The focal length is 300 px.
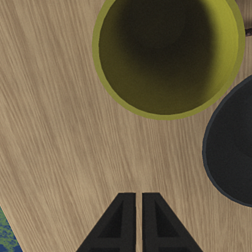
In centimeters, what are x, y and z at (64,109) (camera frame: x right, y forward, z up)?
(-5.3, 26.4, 1.4)

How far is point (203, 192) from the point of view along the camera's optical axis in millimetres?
300

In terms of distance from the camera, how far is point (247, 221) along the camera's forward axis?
317 millimetres

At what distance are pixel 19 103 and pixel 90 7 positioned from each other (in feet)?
0.33

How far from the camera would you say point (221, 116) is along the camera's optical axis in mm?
244

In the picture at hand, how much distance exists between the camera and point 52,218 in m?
0.32

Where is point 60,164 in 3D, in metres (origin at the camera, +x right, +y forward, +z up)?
(-0.062, 0.291, -0.037)

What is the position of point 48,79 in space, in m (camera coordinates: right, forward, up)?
(-0.064, 0.252, 0.038)

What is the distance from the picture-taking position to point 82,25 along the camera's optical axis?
0.760 ft

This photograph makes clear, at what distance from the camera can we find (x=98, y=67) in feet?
0.46

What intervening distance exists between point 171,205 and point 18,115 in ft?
0.57

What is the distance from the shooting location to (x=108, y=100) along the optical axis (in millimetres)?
259

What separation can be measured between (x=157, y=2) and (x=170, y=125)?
0.10 metres

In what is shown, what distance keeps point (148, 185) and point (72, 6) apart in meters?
0.17

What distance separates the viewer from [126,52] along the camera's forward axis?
0.19 metres

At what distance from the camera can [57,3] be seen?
22.5cm
